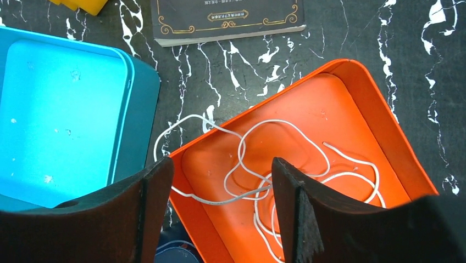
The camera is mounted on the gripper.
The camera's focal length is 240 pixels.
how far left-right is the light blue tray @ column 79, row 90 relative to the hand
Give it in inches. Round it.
left by 6
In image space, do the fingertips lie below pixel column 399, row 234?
no
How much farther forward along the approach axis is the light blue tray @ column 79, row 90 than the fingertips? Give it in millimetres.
124
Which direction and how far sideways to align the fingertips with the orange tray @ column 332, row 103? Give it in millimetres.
right by 105
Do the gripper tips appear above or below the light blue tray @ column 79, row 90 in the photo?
below
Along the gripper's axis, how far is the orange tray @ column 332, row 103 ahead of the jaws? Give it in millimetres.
86
